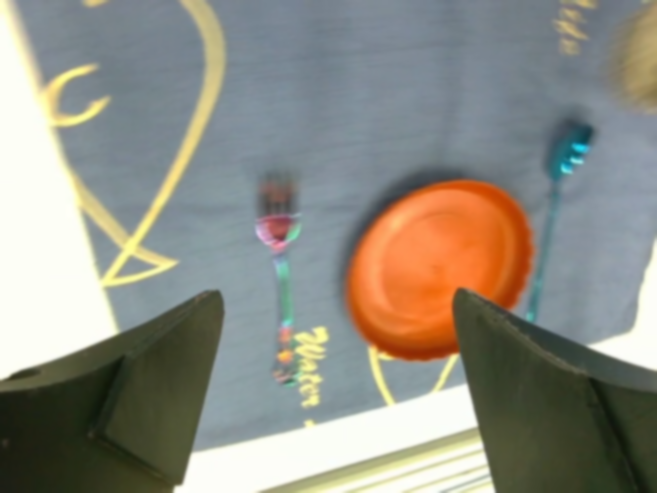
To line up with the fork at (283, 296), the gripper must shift left.
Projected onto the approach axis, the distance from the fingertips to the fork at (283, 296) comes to 10.0 cm.
